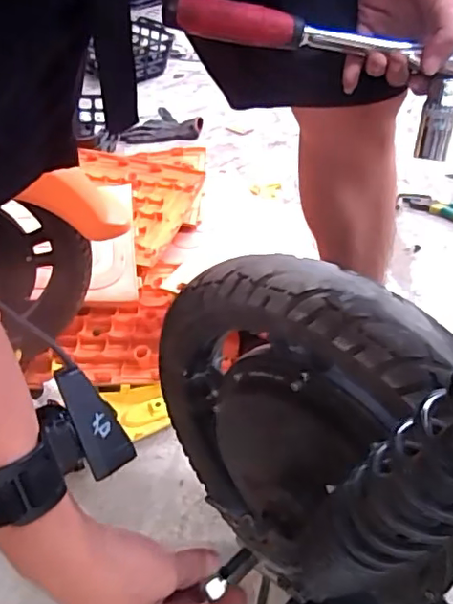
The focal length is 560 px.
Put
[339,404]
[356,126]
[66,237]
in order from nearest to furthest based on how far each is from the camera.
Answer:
[339,404] < [356,126] < [66,237]

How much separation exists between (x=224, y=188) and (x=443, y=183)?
1.543 ft

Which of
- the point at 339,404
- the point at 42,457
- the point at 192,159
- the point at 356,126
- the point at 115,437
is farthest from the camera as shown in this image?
the point at 192,159

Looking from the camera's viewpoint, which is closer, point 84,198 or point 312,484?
point 312,484

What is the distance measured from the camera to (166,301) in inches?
34.77

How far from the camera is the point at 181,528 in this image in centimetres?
63.6

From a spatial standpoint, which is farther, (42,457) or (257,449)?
(257,449)

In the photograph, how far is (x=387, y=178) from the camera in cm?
57.1

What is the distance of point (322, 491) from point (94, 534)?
16.1cm

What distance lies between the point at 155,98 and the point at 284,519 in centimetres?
146.6

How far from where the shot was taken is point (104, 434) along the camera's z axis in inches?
13.45

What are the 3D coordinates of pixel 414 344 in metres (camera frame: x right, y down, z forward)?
(0.107, 0.024, 0.312)

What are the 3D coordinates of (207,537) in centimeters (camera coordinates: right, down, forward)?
(-2.0, 26.3, 62.9)

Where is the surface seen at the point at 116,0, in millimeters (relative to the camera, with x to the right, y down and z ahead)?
(-80, -221, 407)

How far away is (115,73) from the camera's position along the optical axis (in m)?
0.434

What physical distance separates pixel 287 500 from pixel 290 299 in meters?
0.165

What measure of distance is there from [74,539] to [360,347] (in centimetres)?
20.0

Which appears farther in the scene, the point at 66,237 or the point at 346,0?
the point at 66,237

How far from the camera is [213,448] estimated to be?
0.565 m

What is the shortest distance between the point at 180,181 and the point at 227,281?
0.681m

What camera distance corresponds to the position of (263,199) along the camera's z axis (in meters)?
1.171

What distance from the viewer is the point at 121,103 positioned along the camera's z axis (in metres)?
0.453

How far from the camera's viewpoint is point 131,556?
0.342 meters
